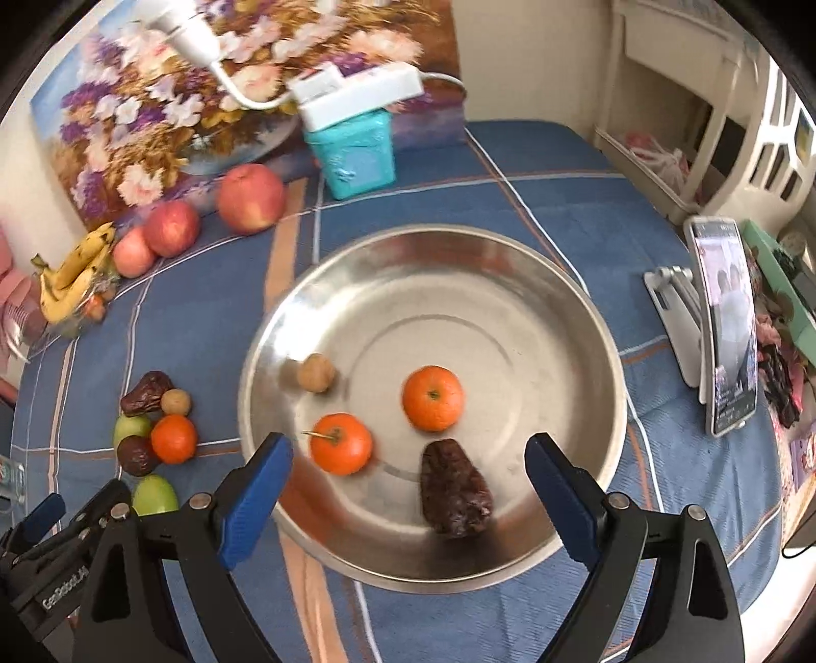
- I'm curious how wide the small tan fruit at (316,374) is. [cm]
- 2.6 cm
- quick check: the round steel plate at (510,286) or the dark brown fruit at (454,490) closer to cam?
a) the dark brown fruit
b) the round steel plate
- a)
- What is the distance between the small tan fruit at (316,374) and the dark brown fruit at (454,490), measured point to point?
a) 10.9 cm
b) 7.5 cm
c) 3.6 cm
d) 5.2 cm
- a)
